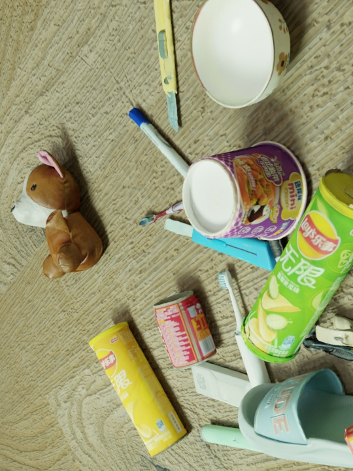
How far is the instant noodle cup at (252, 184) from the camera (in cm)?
64.2
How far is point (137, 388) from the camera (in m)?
0.943
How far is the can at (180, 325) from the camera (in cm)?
83.5
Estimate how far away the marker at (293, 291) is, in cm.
69.2
